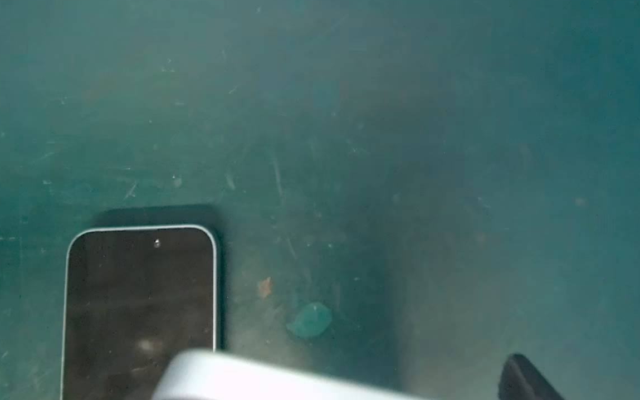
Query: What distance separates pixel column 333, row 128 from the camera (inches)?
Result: 7.9
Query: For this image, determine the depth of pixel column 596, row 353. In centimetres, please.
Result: 19.0
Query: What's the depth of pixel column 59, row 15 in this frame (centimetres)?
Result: 20.9
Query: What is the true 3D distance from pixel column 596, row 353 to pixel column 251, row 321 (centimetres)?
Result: 17.8
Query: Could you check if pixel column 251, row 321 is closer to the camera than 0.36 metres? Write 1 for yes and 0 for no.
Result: 1
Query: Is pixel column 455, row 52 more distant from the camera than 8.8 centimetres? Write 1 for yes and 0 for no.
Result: 1
